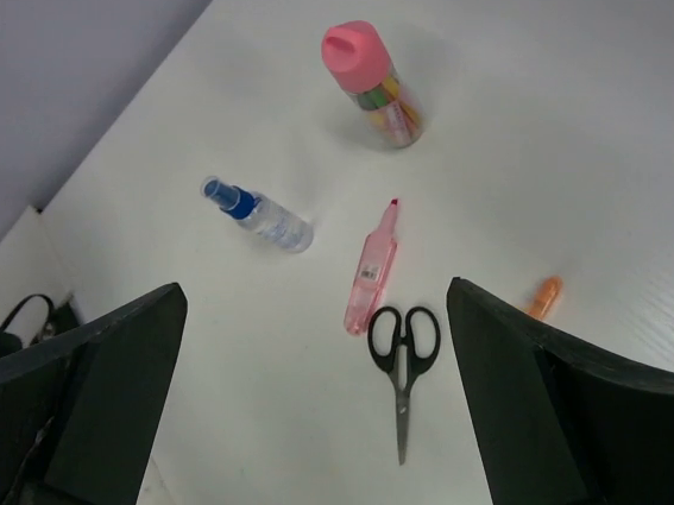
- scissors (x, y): column 403, row 354
